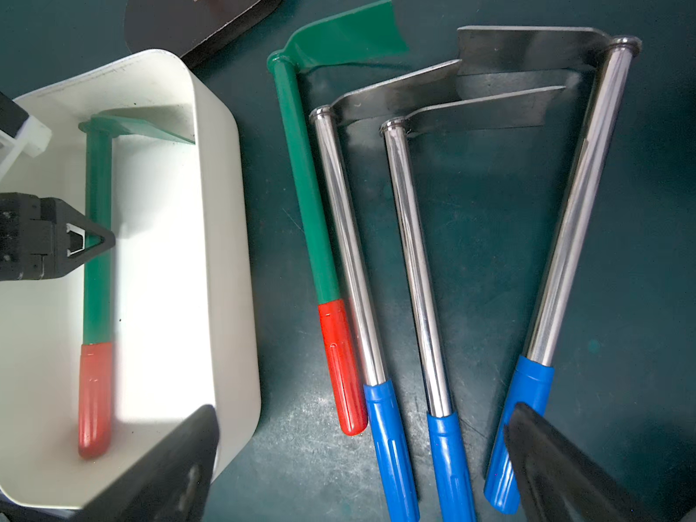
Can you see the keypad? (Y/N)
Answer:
N
What is the distance between the camera and the box seen at (166, 270)? Round it. Write numbers in words.
Answer:
Thirty-four centimetres
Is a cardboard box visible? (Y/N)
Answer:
N
